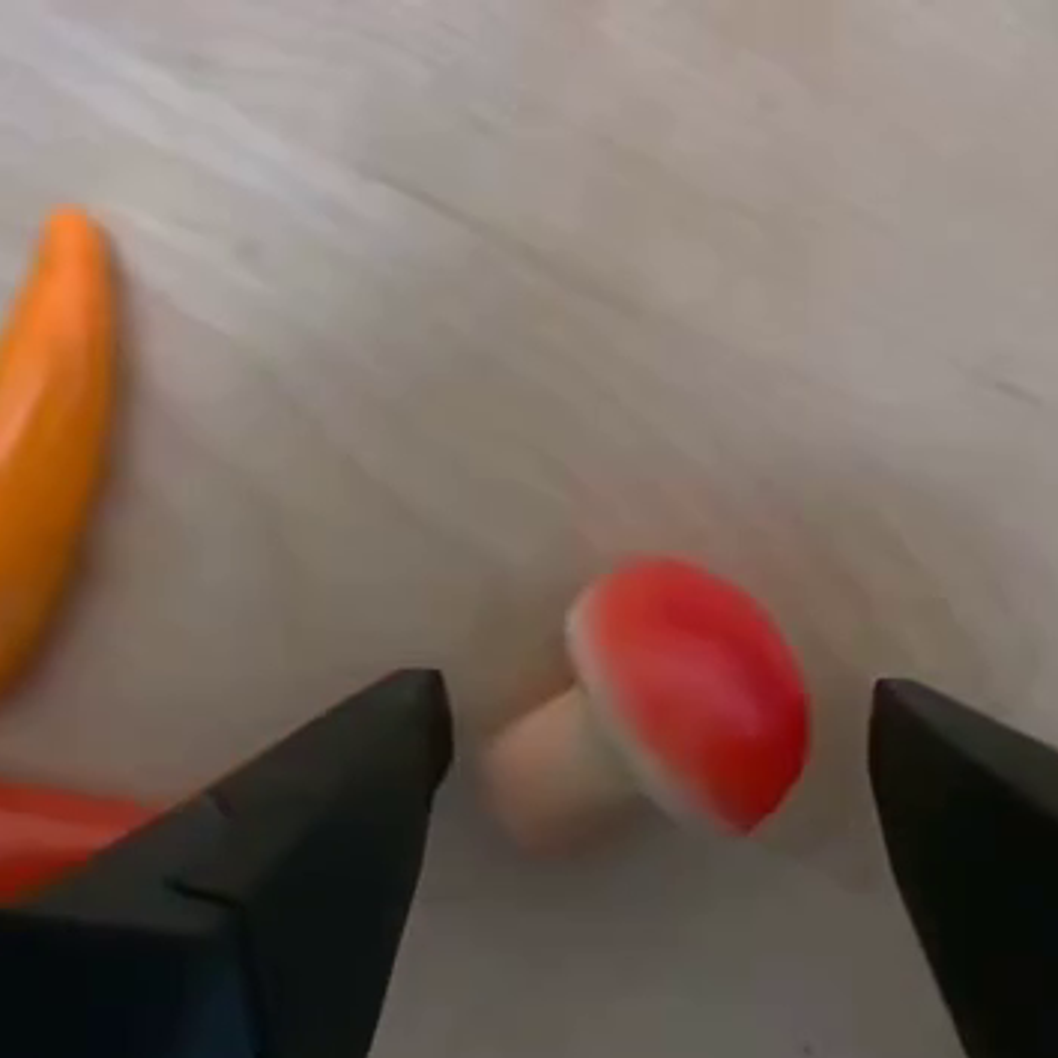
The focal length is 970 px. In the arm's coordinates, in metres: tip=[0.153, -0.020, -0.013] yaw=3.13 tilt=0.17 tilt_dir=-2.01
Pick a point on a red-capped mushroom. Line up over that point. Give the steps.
Red-capped mushroom: at (679, 721)
Going straight down, the gripper lands at: (661, 709)
Offset right in the picture ~ -0.002 m
Offset up in the picture ~ 0.008 m
Picture right, in the arm's axes = (cos(yaw), sin(yaw)) = (cos(3.13), sin(3.13)) = (-1.000, 0.012)
Picture up, in the arm's axes = (-sin(yaw), cos(yaw)) = (-0.012, -1.000)
Move = offset right * picture right + offset up * picture up = -0.002 * (-1.000, 0.012) + 0.008 * (-0.012, -1.000) = (0.002, -0.008) m
Target = tip + move = (0.153, -0.020) + (0.002, -0.008) = (0.155, -0.028) m
Distance to move = sqrt(0.002**2 + (-0.008)**2) = 0.008 m
Lined up to begin with (within 0.02 m)? 0.008 < 0.02, so yes
